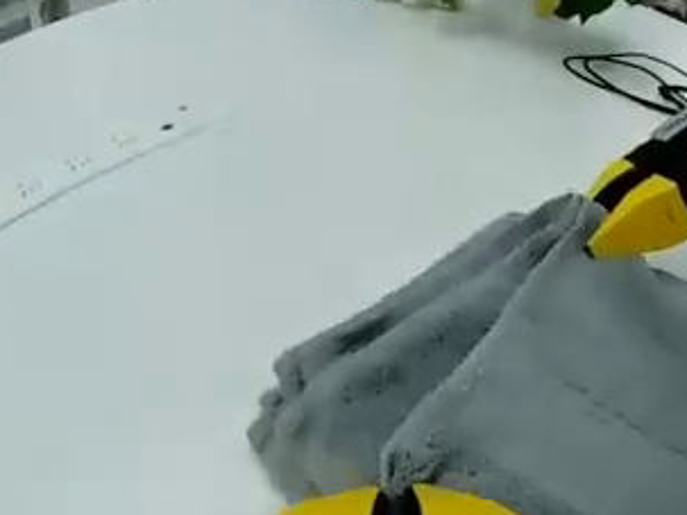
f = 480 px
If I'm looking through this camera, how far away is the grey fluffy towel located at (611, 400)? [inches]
about 5.8 inches

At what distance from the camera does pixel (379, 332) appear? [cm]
about 17.5 centimetres

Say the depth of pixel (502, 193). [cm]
about 30.0 centimetres

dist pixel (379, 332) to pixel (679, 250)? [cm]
about 23.3 centimetres

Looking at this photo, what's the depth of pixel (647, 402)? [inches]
about 5.8 inches

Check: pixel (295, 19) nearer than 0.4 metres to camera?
no

